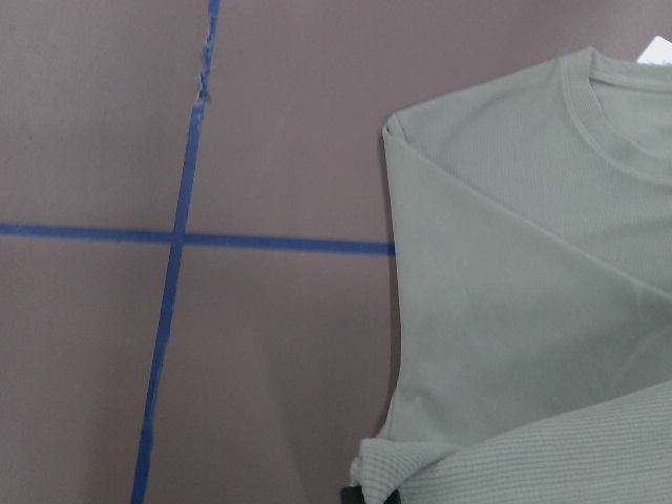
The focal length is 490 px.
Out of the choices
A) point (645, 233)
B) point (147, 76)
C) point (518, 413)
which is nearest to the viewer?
point (518, 413)

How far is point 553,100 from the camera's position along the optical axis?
1.267ft

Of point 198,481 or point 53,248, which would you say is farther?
point 53,248

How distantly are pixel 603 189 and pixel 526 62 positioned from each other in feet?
0.40

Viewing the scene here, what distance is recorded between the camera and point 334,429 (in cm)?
33.8

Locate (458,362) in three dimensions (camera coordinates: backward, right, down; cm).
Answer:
(-34.2, 8.5, 7.6)

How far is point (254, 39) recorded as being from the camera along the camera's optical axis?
0.42 m

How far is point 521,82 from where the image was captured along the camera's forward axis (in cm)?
39.2

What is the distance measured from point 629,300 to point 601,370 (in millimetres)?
54

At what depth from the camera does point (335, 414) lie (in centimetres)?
34.1

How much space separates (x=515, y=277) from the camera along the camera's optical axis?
0.35 metres

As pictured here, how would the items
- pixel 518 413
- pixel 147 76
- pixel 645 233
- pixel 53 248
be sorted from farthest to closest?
pixel 147 76
pixel 53 248
pixel 645 233
pixel 518 413

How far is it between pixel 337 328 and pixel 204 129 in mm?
198

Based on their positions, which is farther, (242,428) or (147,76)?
(147,76)

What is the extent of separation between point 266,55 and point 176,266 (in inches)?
7.65

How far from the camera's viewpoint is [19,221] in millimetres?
396

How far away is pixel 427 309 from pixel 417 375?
0.155 feet

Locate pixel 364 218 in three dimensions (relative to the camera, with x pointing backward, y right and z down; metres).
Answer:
(-0.374, 0.022, -0.028)

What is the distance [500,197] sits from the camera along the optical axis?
1.213 ft

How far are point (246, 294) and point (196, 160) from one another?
0.12 metres

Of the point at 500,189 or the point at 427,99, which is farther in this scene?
the point at 427,99

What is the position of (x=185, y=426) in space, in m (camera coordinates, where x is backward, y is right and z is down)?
(-0.347, -0.107, 0.122)

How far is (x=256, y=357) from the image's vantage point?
355mm
